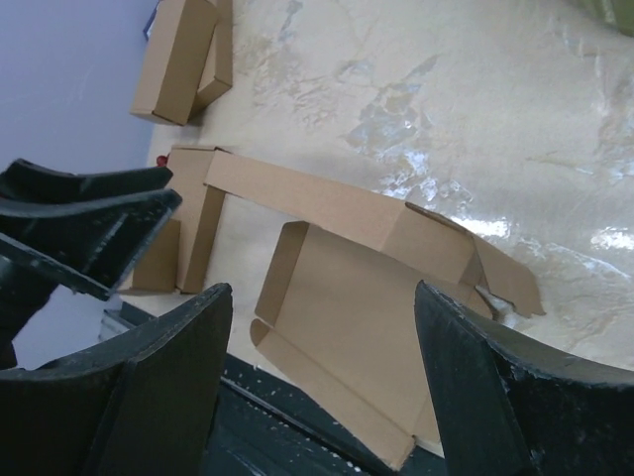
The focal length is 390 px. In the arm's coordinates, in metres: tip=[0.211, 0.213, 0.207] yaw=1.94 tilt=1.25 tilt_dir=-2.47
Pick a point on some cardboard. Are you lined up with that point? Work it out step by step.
Cardboard: pixel (153, 275)
Going straight down, the gripper lands at: (495, 317)
Gap right in the picture: about -0.402 m
Gap up in the picture: about 0.071 m
Picture right, in the arm's axes = (cos(yaw), sin(yaw)) = (cos(1.94), sin(1.94)) = (-0.361, 0.933)
Picture up, in the arm's axes = (-sin(yaw), cos(yaw)) = (-0.933, -0.361)
Move = gap right * picture right + gap up * picture up = -0.402 * (-0.361, 0.933) + 0.071 * (-0.933, -0.361) = (0.079, -0.401) m
Target = tip + move = (0.211, 0.213) + (0.079, -0.401) = (0.290, -0.188) m
Distance to move = sqrt(0.079^2 + (-0.401)^2) = 0.409 m
Lined up (within 0.02 m)? 0.409 >= 0.02, so no
